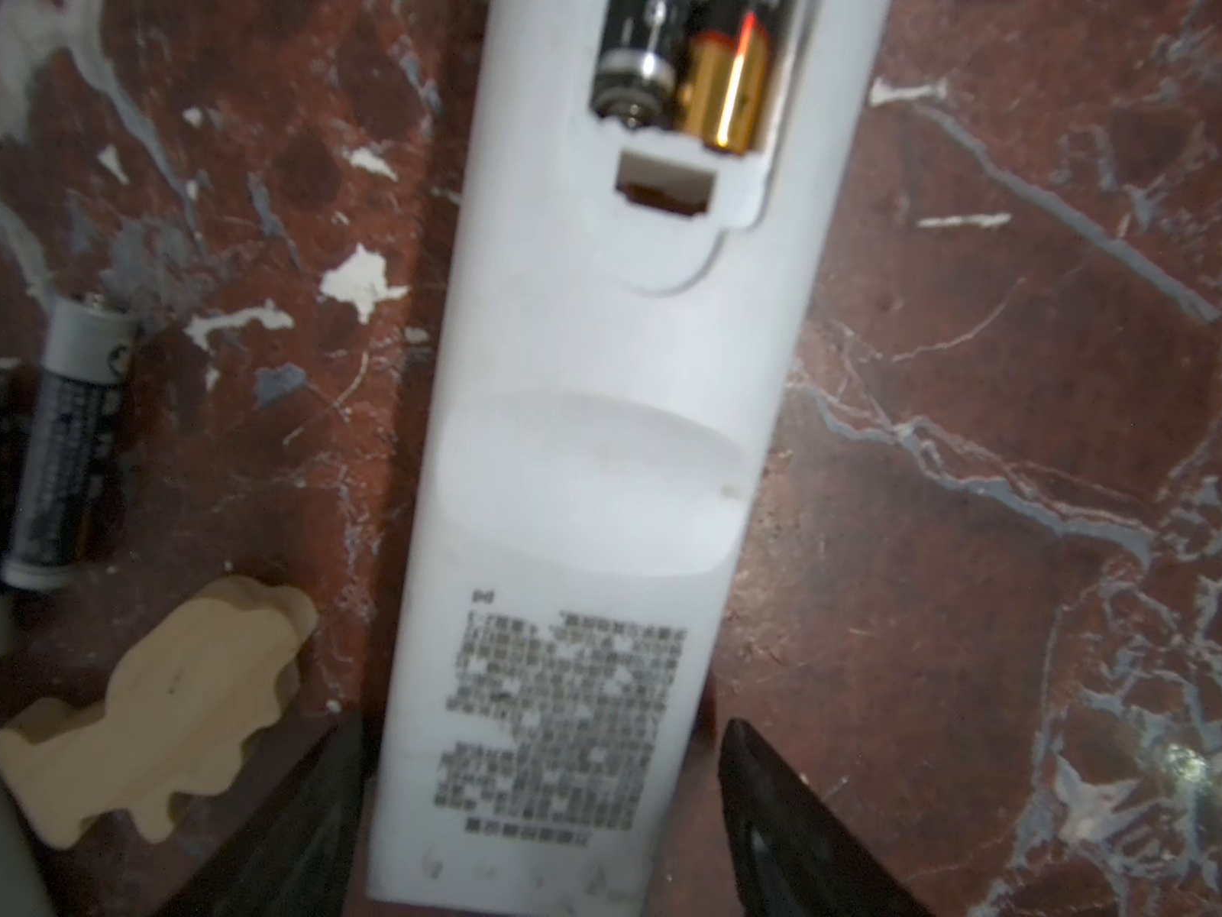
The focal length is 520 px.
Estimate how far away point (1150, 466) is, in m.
0.09
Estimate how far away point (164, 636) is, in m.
0.08
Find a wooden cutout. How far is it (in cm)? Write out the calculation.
Location: (205, 679)
Edges: (28, 818), (315, 625)
Apparent span = sqrt((315 - 28)^2 + (818 - 625)^2) = 346 px
True span ≈ 5.7 cm
Distance from the camera = focal length * true span / apparent span = 520 * 5.7 / 346 = 8.6 cm
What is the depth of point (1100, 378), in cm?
9.0
